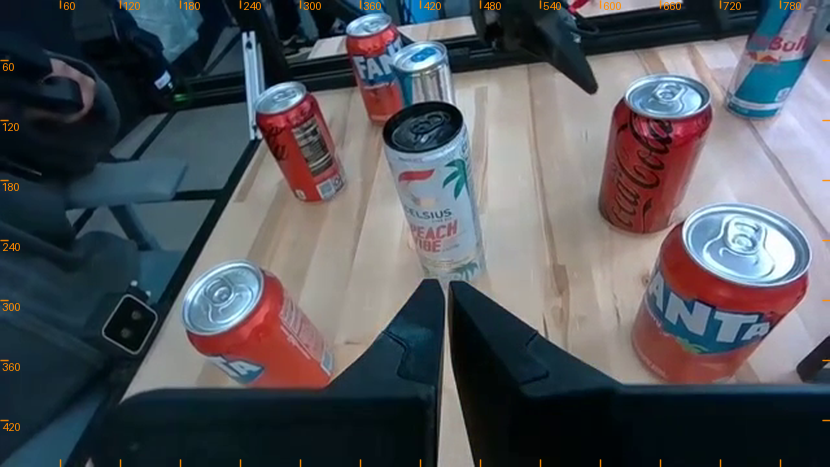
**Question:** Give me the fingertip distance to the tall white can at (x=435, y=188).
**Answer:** about 18.0 centimeters

